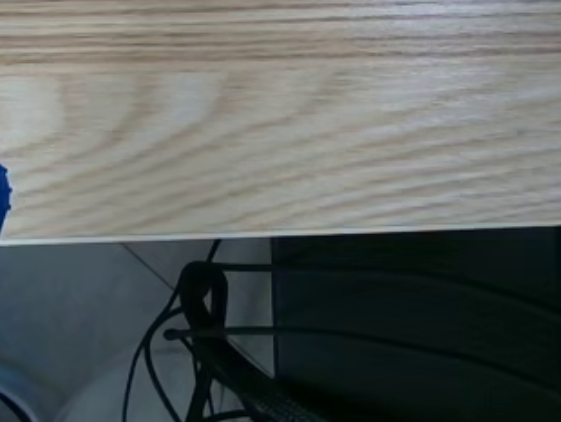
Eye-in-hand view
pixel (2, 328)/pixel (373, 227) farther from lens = Pixel (2, 328).
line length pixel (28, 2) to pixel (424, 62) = 84 millimetres.
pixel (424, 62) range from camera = 151 millimetres.
